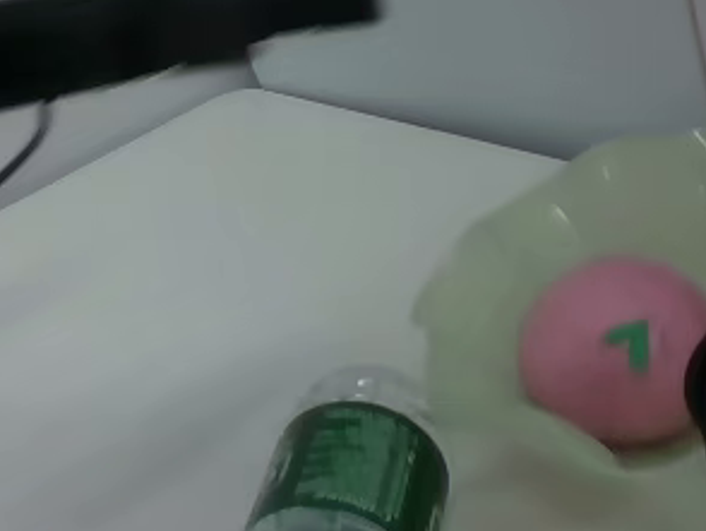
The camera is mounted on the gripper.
Depth of the spot at pixel (231, 210) from the viewer? (Unit: cm) 80.0
What's the range from the camera to the spot at pixel (277, 294)? (Unit: cm) 69.3
Which one's further back, the spot at pixel (457, 229) or the spot at pixel (13, 193)? spot at pixel (13, 193)
need distance the spot at pixel (102, 210) to the spot at pixel (277, 294)
(Unit: cm) 20.8
Can you see whether the spot at pixel (440, 529) or the spot at pixel (262, 356) is farther from the camera? spot at pixel (262, 356)
